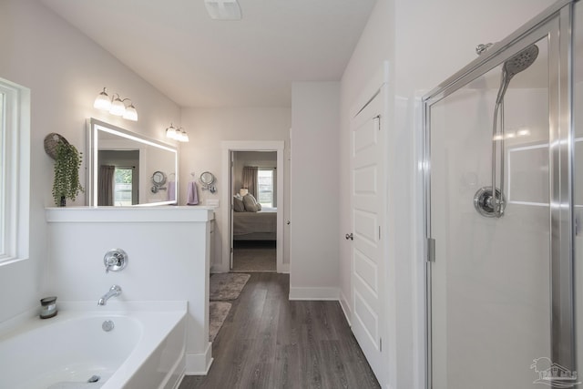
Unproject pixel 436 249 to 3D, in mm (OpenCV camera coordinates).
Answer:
(817, 307, 1461)

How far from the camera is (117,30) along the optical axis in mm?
2172

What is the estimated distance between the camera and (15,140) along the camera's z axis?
171 centimetres

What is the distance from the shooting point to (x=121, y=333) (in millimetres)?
1728

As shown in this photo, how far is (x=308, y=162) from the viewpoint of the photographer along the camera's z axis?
3217 millimetres

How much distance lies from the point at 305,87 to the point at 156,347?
2.95 metres

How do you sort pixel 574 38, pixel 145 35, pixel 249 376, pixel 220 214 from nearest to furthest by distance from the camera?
1. pixel 574 38
2. pixel 249 376
3. pixel 145 35
4. pixel 220 214

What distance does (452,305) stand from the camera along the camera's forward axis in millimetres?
1405

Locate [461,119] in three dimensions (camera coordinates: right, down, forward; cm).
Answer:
(92, -40, 141)

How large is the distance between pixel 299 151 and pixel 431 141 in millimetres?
1880

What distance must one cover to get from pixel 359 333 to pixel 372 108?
182 centimetres

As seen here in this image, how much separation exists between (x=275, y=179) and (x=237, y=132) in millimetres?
4268

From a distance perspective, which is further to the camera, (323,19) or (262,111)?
(262,111)

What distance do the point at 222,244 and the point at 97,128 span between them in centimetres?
236

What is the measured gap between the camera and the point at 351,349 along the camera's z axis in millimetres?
2148

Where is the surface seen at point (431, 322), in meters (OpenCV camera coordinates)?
(0.78, 0.72, 1.45)

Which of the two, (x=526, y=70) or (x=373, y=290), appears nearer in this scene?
(x=526, y=70)

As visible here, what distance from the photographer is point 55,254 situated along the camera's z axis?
187 centimetres

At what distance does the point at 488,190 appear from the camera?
1.34 metres

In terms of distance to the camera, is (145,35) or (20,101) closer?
(20,101)

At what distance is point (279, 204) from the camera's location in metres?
4.12

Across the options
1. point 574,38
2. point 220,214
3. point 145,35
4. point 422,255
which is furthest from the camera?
point 220,214

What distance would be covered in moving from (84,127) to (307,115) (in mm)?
2241
